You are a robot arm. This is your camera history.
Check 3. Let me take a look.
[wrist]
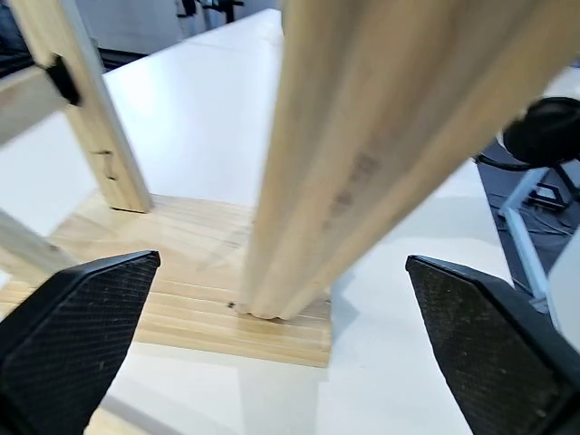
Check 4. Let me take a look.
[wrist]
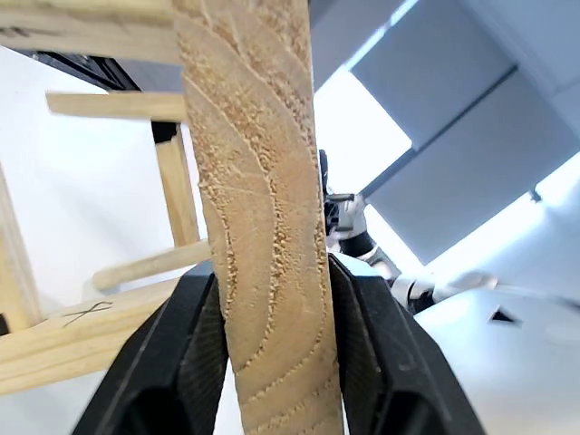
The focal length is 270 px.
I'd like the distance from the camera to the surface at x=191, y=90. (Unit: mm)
65 mm

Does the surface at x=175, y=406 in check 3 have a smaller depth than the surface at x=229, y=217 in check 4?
no

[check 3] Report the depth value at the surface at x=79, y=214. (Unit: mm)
267 mm

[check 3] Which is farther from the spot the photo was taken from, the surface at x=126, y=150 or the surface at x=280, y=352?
the surface at x=126, y=150

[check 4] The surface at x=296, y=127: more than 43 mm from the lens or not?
yes

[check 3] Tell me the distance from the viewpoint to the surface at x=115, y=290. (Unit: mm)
75 mm

